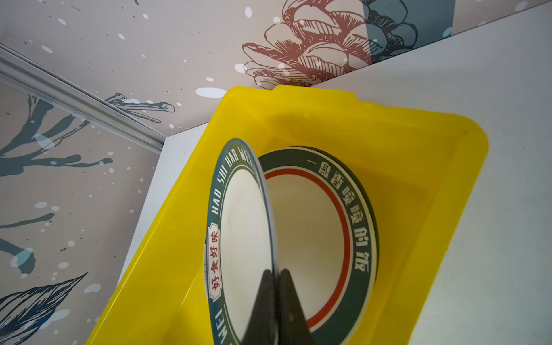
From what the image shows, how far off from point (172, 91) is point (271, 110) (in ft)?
0.911

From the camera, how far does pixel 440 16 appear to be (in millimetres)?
227

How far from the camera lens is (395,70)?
24.6 cm

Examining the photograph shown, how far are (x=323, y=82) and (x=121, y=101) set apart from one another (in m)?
0.441

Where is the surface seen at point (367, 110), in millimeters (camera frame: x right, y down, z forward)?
(68, -40, 142)

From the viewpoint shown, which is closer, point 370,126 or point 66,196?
point 370,126

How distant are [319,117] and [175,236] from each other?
223 millimetres

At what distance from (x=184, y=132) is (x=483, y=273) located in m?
0.531

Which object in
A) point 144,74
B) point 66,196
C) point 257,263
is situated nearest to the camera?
point 257,263

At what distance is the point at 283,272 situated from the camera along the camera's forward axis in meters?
0.090

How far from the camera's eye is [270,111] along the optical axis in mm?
229

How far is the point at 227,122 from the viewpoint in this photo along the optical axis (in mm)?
252

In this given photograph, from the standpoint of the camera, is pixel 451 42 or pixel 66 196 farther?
pixel 66 196

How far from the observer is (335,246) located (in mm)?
181

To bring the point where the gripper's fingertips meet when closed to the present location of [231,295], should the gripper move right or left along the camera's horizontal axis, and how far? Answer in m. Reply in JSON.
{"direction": "left", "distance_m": 0.032}

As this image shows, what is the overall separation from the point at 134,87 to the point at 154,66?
88 millimetres

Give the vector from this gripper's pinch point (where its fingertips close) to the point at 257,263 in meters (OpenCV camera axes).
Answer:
(-0.012, 0.007, 0.032)

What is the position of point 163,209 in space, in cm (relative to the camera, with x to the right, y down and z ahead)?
(-13.4, 4.6, 23.3)

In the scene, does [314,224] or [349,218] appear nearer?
[349,218]

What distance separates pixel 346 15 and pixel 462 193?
236mm

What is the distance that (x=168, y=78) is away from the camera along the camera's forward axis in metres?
0.363

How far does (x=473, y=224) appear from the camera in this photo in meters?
0.162

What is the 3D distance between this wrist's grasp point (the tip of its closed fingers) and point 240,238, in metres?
0.059

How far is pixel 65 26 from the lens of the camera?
0.959 ft

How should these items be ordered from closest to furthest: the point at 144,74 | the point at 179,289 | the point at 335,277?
the point at 335,277
the point at 179,289
the point at 144,74

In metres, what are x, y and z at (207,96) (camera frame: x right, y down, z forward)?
(-0.136, -0.137, 0.391)

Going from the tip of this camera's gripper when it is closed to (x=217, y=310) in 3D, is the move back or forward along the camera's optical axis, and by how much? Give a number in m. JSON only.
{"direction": "forward", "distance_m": 0.058}
